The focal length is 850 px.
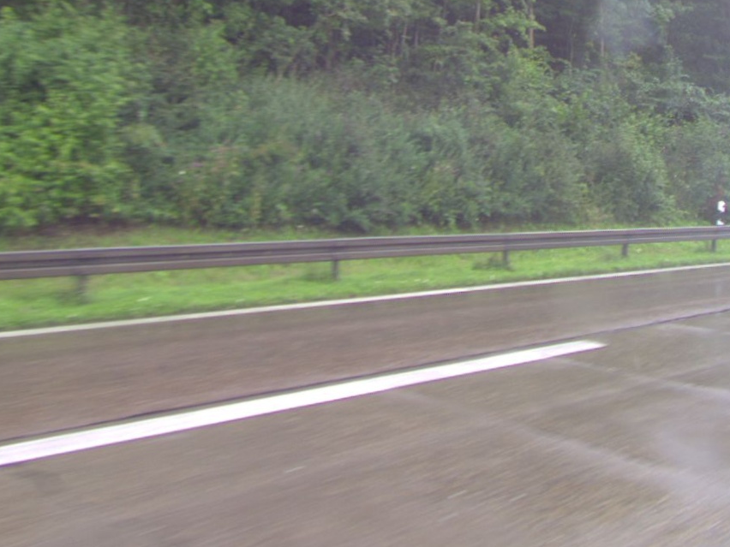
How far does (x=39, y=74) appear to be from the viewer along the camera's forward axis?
50.4ft

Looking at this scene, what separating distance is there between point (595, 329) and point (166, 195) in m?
9.72

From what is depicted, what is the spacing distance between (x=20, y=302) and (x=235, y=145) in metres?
8.54

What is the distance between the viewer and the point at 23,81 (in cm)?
1520

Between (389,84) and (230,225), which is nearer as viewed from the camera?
(230,225)

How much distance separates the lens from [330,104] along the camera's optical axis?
21663mm

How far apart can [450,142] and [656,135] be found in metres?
9.38

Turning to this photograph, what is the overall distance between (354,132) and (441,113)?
5.08 metres

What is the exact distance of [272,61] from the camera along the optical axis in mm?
23303

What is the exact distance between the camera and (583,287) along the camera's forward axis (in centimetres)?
1339

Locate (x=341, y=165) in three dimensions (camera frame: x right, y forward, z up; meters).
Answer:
(-0.53, 18.74, 2.31)

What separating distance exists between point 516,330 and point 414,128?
13713 mm

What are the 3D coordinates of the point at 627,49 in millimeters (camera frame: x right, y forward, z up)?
(12186, 39303, 10051)

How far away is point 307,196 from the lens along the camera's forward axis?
730 inches

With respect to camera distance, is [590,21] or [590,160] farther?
[590,21]

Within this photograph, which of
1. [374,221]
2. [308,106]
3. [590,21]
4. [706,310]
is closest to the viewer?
[706,310]

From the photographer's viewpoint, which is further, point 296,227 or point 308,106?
point 308,106

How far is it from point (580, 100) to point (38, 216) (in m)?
18.3

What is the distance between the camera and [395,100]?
25.2 m

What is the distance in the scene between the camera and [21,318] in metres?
9.16

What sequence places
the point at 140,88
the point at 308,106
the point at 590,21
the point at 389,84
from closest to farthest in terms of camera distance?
the point at 140,88 → the point at 308,106 → the point at 389,84 → the point at 590,21

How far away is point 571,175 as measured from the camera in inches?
946

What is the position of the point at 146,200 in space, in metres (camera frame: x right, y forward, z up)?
(-4.20, 16.12, 1.35)
